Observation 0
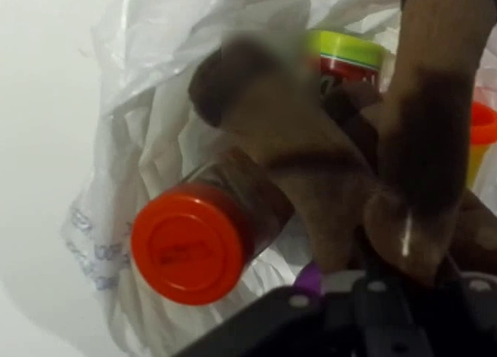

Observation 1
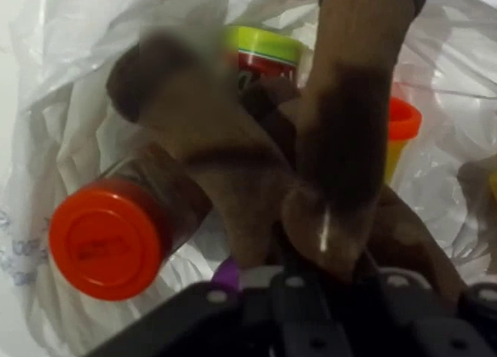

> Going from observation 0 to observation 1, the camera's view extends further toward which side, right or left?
right
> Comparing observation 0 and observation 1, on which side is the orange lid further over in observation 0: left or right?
right
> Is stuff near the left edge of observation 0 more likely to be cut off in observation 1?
yes
